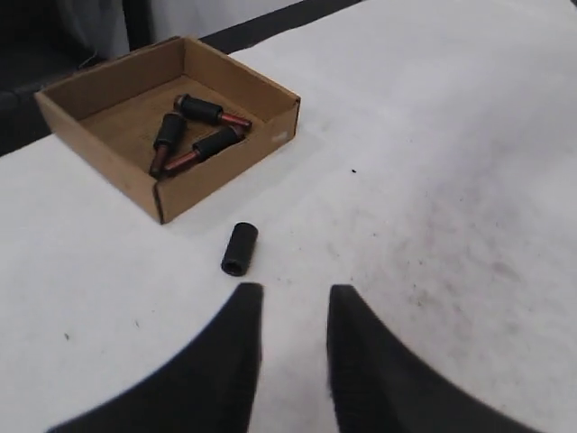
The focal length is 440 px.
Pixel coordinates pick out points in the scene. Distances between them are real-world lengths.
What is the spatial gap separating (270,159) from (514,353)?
227mm

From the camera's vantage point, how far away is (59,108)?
34.7 centimetres

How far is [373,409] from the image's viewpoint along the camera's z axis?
6.8cm

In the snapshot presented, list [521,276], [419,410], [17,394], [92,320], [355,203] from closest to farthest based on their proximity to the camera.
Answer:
[419,410] < [17,394] < [92,320] < [521,276] < [355,203]

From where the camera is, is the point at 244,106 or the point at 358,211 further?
the point at 244,106

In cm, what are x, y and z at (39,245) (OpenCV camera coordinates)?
(-16.9, 3.3, 30.4)

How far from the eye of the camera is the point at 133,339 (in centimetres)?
26.1

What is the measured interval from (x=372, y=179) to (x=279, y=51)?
22.8cm

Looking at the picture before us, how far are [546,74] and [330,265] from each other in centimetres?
38.8

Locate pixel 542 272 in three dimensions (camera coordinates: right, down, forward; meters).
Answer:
(0.176, 0.053, 0.312)

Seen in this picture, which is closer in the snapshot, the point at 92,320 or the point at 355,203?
the point at 92,320

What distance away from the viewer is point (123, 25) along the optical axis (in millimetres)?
1441

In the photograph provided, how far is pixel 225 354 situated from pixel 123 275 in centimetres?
23.3

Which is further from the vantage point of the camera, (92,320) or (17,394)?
(92,320)

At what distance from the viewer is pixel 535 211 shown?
1.166ft

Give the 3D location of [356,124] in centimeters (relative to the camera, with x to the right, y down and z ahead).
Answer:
(6.4, -7.0, 42.6)

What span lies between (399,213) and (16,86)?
1.781 m

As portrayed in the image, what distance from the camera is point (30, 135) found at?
0.384m

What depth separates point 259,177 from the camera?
0.365 metres

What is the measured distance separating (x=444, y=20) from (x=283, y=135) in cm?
35.8

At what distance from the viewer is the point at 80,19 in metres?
1.674

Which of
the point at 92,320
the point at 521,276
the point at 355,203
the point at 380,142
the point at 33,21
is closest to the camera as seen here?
the point at 92,320

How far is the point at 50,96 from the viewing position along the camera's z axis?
369mm
